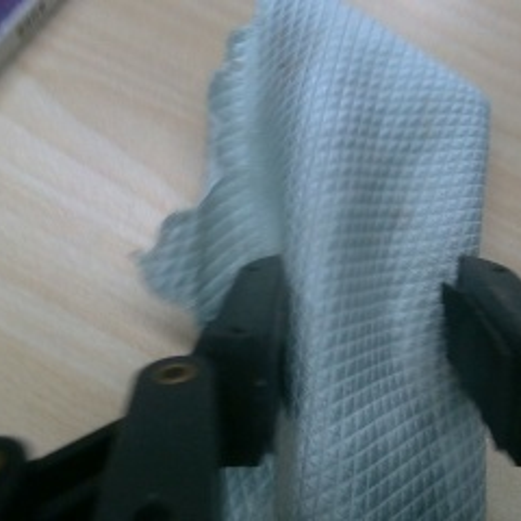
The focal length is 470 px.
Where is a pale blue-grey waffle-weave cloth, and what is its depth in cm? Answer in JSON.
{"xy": [357, 172], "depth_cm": 9.4}
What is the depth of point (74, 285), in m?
0.115
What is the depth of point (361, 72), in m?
0.100
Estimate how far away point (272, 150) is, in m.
0.099
